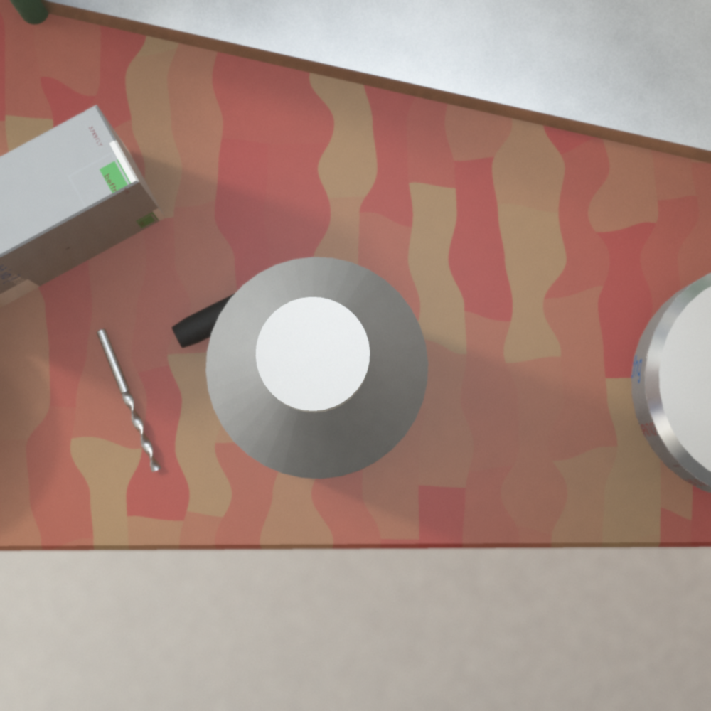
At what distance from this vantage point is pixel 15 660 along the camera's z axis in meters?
1.271

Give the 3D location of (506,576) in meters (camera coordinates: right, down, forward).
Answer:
(0.130, 0.190, 1.278)

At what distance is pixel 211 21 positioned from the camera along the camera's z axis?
0.550 meters

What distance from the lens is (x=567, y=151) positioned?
0.564m

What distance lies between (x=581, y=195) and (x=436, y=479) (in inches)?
4.74

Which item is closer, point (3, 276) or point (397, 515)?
point (3, 276)

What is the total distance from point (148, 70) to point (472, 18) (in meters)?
0.124

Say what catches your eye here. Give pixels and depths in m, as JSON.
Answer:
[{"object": "bottle", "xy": [317, 367], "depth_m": 0.391}]

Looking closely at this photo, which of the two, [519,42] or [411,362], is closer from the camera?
[411,362]

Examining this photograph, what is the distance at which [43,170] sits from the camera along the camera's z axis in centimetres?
49.1

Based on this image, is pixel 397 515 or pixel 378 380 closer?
pixel 378 380

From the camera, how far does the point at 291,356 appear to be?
1.283 feet

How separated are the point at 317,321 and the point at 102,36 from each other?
225 millimetres

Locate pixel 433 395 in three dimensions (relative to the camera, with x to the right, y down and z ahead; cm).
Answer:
(2.9, 1.5, 55.7)

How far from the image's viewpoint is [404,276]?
0.560m

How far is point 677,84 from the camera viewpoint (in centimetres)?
54.8

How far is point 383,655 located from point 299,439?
88.2 centimetres

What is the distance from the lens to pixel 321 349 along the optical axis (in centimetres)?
39.1
